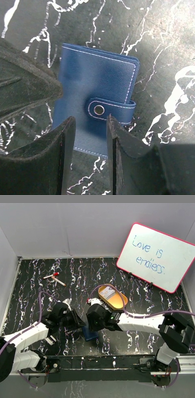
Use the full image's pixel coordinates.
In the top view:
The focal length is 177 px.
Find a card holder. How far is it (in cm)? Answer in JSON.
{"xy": [97, 81], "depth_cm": 16.3}
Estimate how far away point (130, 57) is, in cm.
15.9
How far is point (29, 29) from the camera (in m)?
0.189
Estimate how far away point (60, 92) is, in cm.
13.8
